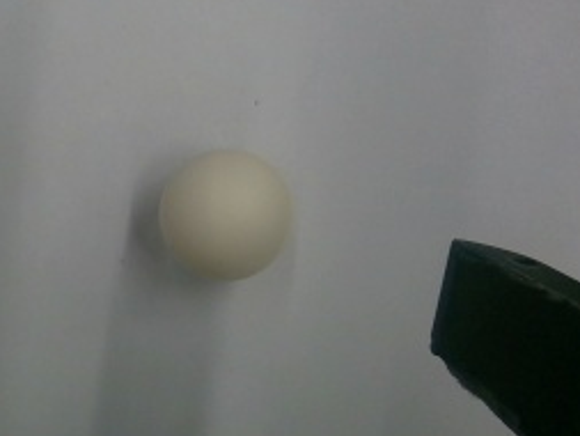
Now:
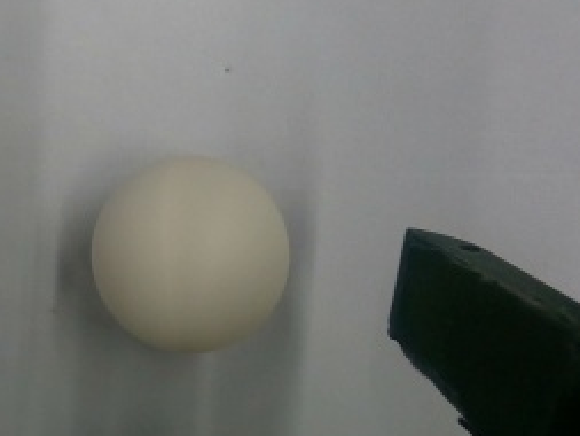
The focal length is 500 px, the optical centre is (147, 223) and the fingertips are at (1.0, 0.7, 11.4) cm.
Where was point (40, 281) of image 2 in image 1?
[113, 238]
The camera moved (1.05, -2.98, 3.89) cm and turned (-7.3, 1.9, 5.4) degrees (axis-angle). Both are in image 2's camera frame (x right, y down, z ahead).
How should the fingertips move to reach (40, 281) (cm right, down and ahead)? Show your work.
In image 1: (113, 238)
Lens distortion: small
Without the rotation = (113, 238) rotated by (7.3, -1.9, -5.4) degrees = (95, 178)
Shift in y = 178 - 281 = -103 px
Pixels from centre = 178 - 223 = -45 px
Depth = (focal length * move down - pixels from centre * move ahead) / shift = (500 * (-2.98) - (-45) * 3.89) / (-103) = (-1490 - (-175.05)) / (-103) = -1314.95 / (-103) = 12.8 cm
Right of the camera = (x - centre x) * depth / focal length = (40 - 147) * 12.8 / 500 = -2.7 cm
Down from the camera = (y - centre y) * depth / focal length = (281 - 223) * 12.8 / 500 = 1.5 cm
Offset = (right, down, depth) - fingertips = (-2.7, 1.5, 12.8) - (1.0, 0.7, 11.4) = (-3.7, 0.8, 1.4) cm
Is that point where the fingertips would close? maybe
